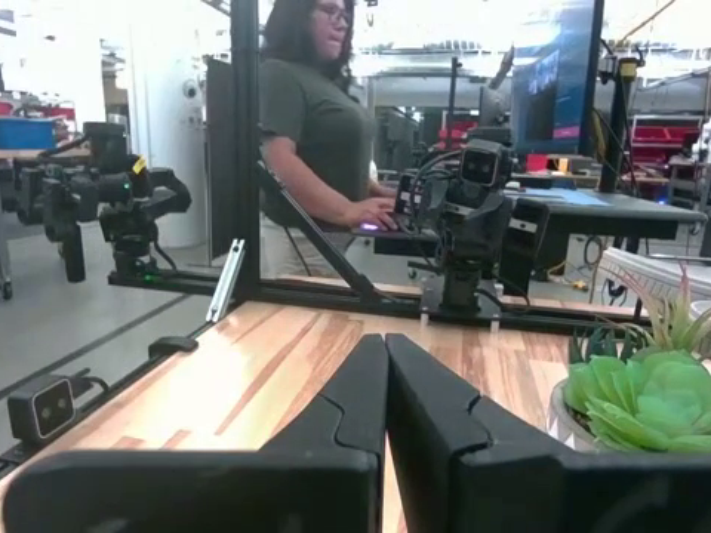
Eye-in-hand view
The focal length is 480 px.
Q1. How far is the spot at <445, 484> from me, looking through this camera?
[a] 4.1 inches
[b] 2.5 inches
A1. b

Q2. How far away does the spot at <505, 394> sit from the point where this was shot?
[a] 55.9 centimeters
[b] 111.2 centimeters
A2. a

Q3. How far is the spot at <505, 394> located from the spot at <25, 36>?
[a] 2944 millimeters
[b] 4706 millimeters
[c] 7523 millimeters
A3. b

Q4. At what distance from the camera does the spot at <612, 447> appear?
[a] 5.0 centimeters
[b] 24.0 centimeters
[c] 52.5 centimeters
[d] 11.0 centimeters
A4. b

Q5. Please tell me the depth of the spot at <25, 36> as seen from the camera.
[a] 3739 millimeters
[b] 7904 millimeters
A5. a

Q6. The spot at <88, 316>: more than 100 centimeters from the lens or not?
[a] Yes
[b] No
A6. a

